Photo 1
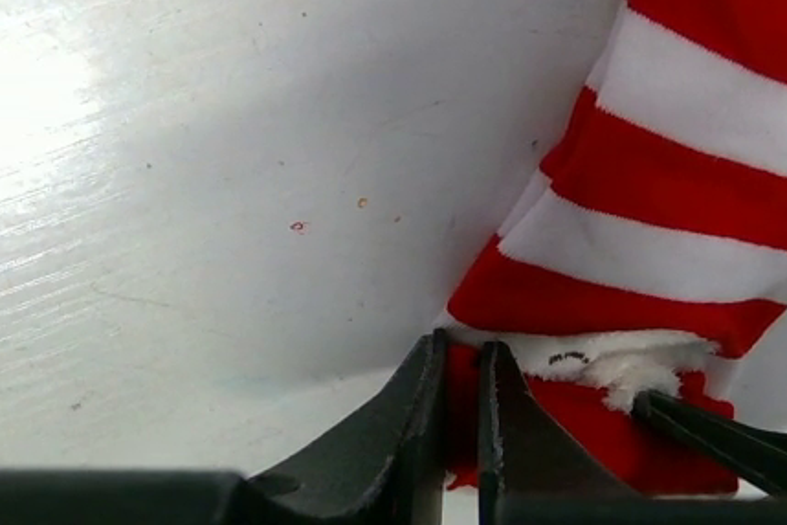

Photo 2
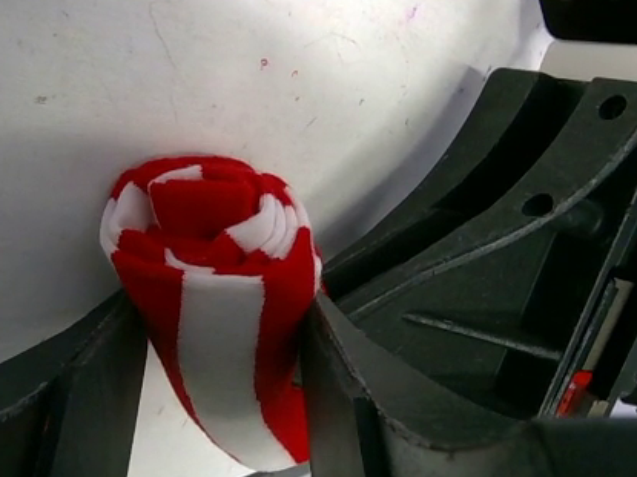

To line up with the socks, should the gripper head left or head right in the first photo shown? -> right
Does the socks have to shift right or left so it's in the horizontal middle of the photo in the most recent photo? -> right
